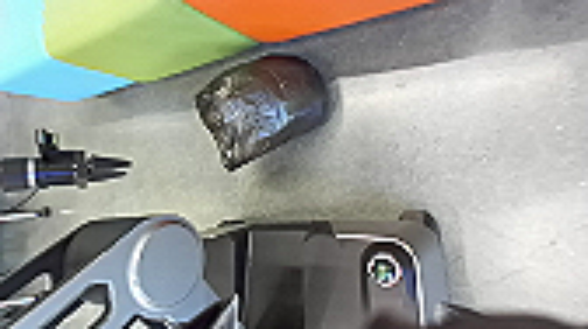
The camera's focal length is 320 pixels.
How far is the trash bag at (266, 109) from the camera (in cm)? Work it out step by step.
True size ≈ 23.0 cm
Edges: (243, 63), (282, 141)
Apparent size = √((282 − 243)² + (141 − 63)²) = 87 px
Distance = focal length × true size / apparent size = 320 × 23.0 / 87 = 84.6 cm
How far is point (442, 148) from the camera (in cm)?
76.5
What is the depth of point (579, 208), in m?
0.631
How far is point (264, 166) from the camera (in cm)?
105.2
